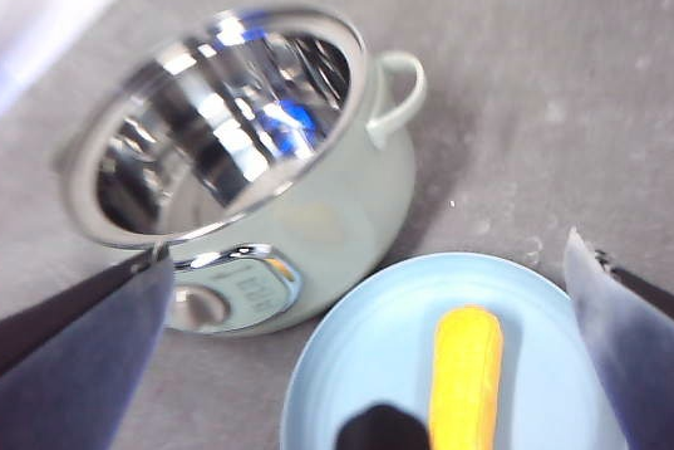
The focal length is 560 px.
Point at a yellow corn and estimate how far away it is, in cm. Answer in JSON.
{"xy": [468, 348], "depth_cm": 32.7}
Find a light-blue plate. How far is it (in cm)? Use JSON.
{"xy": [368, 355], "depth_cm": 38.1}
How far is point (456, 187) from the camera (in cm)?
46.3
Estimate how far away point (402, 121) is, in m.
0.367
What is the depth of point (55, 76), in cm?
84.8
